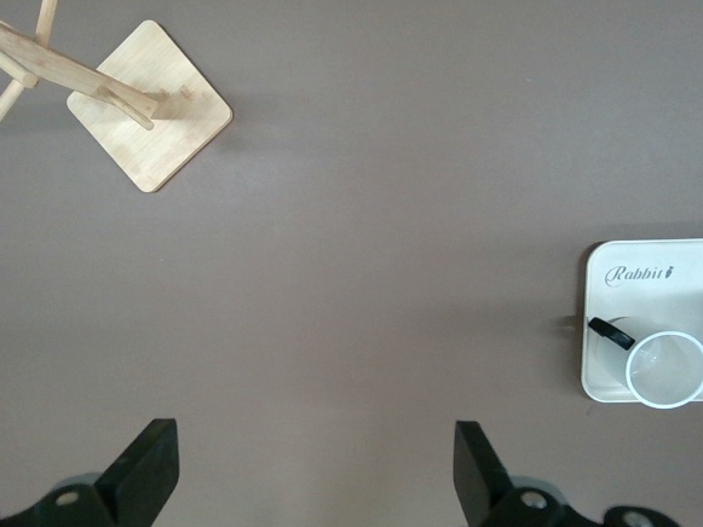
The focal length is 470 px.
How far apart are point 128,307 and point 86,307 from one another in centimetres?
6.1

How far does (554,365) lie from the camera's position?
0.64m

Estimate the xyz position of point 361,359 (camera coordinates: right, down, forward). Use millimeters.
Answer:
(13, 133, 648)

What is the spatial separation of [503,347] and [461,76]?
1.185 ft

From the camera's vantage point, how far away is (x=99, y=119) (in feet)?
1.99

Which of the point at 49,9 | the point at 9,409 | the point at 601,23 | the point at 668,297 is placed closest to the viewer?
the point at 49,9

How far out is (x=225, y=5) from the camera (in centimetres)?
59.2

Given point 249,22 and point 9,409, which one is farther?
point 9,409

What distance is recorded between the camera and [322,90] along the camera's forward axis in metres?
0.60

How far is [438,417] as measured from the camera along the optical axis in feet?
2.15

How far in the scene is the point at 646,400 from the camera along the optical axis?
1.814 ft

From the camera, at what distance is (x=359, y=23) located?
59.1 cm

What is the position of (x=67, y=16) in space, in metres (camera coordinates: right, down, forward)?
(-0.367, -0.319, 0.599)

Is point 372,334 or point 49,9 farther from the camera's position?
point 372,334

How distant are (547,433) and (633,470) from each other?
136 mm

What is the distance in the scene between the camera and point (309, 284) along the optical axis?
0.64m

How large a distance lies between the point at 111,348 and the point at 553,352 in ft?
2.02

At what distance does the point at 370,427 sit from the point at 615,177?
46.9 cm

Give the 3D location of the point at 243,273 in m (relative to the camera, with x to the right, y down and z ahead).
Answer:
(-0.147, 0.014, 0.637)

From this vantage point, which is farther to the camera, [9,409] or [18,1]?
[9,409]

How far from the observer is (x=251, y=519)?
0.69 m

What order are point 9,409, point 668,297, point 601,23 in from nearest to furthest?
point 601,23, point 668,297, point 9,409

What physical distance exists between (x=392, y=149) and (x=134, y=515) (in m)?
0.55
